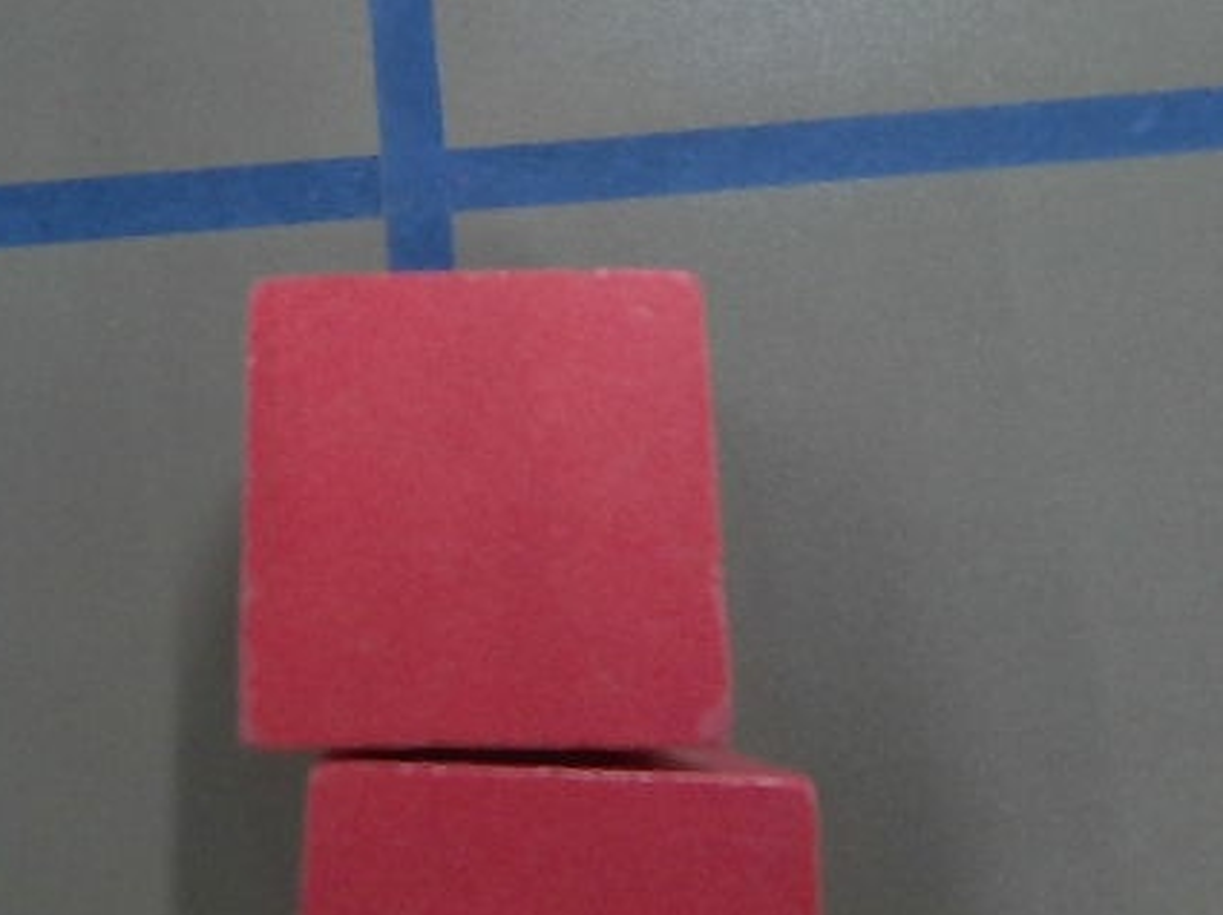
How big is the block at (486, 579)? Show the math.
True size ≈ 4.9 cm
Edges: (486, 274), (486, 746)
Size in pixels = 746 - 274 = 472 px
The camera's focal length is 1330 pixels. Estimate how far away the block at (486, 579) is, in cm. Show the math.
Depth = focal length × true size / size in pixels = 1330 × 4.9 / 472 = 13.8 cm
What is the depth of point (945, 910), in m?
0.174
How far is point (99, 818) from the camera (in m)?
0.181
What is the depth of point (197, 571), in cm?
18.9
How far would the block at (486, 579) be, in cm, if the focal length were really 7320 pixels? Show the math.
Depth = focal length × true size / size in pixels = 7320 × 4.9 / 472 = 76.0 cm
